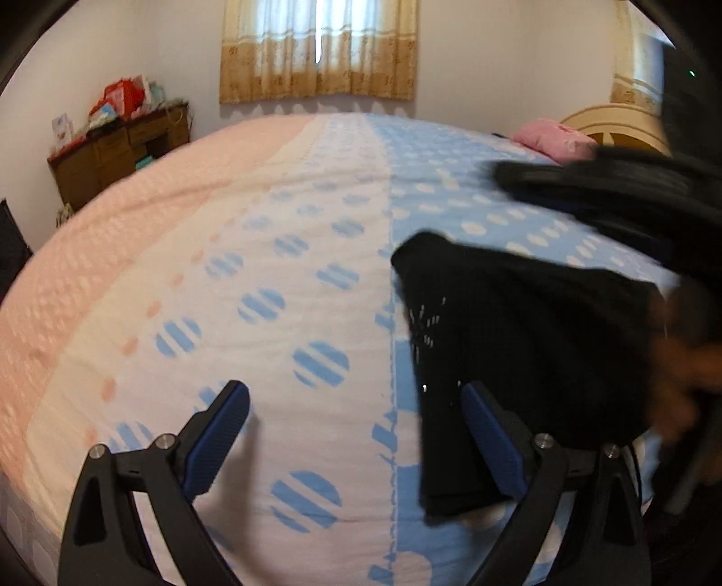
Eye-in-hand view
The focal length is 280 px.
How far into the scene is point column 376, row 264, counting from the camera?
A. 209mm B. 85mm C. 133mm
A

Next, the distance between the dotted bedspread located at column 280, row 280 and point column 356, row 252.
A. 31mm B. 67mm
B

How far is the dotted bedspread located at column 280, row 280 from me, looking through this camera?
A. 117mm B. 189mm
B

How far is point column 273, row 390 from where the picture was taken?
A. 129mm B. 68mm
A

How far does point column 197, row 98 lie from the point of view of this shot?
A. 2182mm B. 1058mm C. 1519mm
C

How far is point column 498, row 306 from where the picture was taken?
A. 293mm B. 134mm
B

